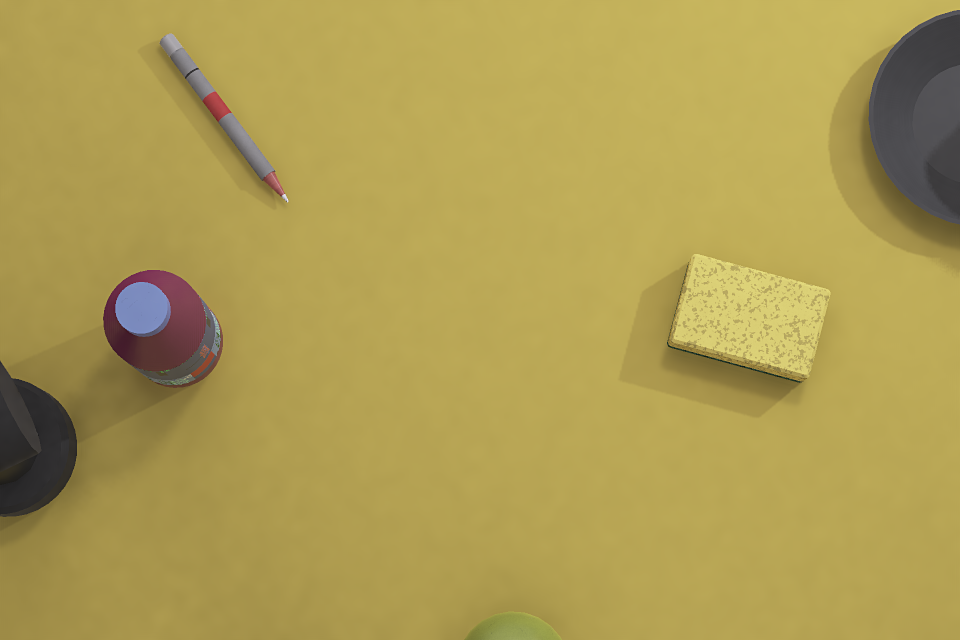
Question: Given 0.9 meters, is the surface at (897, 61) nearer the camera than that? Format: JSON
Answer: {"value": false}

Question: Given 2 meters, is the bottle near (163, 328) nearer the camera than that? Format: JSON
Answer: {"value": true}

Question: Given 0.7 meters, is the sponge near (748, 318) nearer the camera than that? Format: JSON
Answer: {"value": false}

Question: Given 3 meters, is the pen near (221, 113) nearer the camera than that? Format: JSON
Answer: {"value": true}

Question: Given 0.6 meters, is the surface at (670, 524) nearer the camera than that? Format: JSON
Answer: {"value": false}

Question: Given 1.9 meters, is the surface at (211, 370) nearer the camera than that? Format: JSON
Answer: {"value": true}

